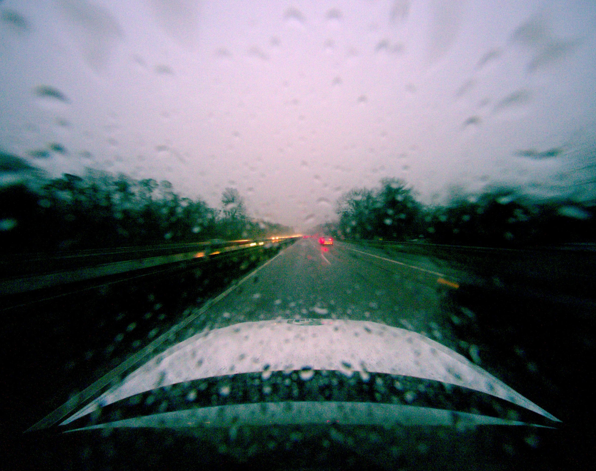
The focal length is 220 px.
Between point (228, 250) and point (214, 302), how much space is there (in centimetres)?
600

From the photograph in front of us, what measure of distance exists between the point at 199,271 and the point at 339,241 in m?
25.3

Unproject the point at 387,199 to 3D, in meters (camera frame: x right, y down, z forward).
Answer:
(22.63, -9.09, 59.14)

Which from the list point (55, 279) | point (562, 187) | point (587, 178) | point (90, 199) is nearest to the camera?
point (55, 279)

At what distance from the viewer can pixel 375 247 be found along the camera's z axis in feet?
101

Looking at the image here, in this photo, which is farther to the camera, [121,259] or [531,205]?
[531,205]

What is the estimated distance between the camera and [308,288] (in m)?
6.47

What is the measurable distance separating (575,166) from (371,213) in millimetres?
46881

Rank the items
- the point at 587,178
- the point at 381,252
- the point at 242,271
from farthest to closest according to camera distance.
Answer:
the point at 381,252, the point at 587,178, the point at 242,271

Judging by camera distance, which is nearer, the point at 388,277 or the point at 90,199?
the point at 388,277

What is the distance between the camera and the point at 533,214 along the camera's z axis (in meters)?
18.5

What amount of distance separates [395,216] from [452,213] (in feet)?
115

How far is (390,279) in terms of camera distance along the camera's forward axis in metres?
7.66

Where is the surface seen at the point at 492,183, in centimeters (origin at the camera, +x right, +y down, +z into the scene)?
(1726, -457, 2027)

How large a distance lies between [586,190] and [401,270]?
1312 centimetres

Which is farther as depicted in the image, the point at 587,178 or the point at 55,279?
the point at 587,178

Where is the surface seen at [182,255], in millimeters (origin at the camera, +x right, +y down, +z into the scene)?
(-3751, 649, 7001)

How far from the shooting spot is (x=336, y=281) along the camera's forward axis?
23.6 ft

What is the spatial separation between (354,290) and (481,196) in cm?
2262

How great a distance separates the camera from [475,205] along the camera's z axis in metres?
23.3

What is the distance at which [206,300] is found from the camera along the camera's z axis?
210 inches

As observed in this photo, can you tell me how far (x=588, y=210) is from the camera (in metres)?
12.3

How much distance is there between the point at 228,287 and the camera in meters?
6.52
